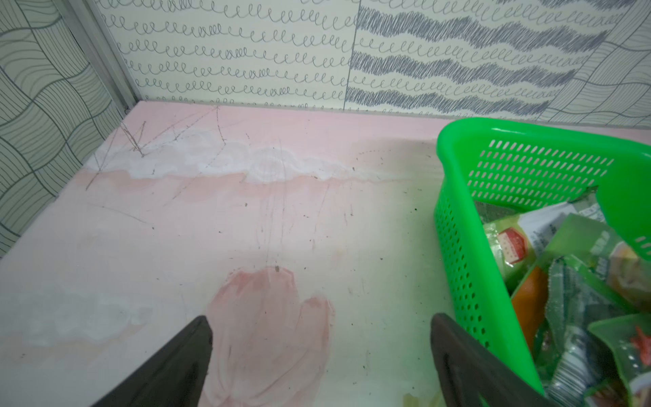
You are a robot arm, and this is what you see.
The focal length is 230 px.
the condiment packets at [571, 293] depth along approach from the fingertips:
4.5 cm
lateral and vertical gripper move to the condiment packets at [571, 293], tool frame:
16.4 cm right, then 3.2 cm down
